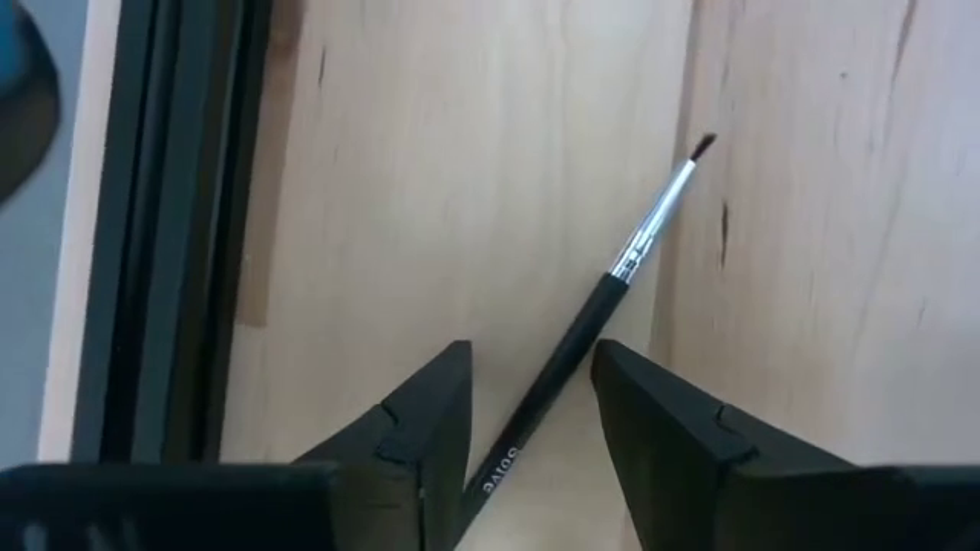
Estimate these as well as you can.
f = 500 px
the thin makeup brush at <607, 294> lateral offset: 12mm right.
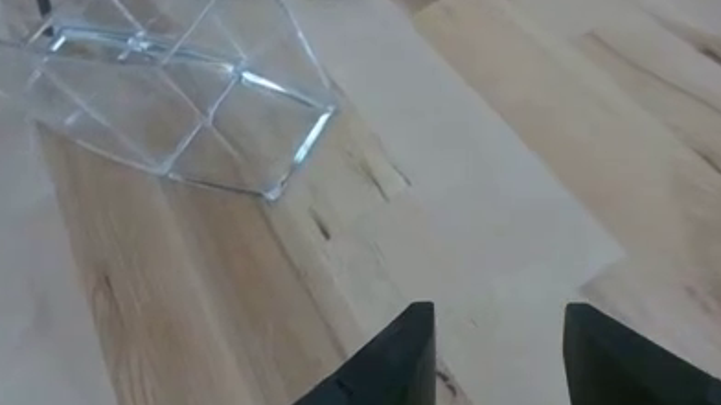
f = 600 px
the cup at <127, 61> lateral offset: 168mm left.
